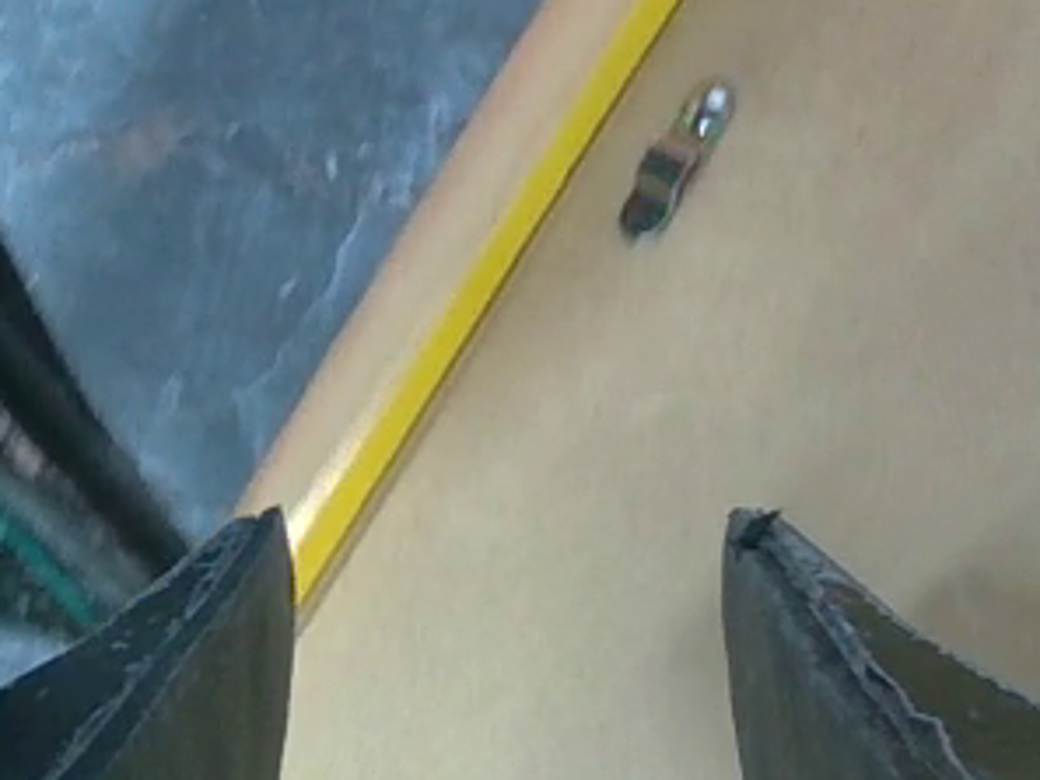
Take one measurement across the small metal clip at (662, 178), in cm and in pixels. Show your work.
Physical span ≈ 2.5 cm
Opposite edges: (628, 236), (720, 83)
Span in the image = sqrt((720 - 628)^2 + (236 - 83)^2) = 179 px
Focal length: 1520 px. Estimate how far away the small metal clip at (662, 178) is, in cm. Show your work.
Distance = focal length * physical span / span in the image = 1520 * 2.5 / 179 = 21.2 cm
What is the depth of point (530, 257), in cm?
21.7
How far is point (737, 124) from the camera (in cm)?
20.6
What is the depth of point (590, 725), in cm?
19.7
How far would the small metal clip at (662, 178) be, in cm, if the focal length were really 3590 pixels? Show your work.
Distance = focal length * physical span / span in the image = 3590 * 2.5 / 179 = 50.1 cm
